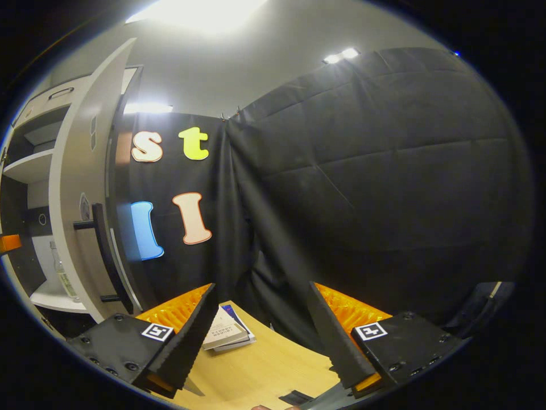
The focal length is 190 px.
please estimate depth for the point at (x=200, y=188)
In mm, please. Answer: approx. 969 millimeters
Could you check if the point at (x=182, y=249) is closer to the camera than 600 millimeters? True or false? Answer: false
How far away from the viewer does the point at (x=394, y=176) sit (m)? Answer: approx. 0.485 meters
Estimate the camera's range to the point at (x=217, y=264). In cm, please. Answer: approx. 93.2 centimeters
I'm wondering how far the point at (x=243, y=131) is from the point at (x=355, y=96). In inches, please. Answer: approx. 28.2 inches
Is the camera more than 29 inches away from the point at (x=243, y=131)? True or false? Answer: true
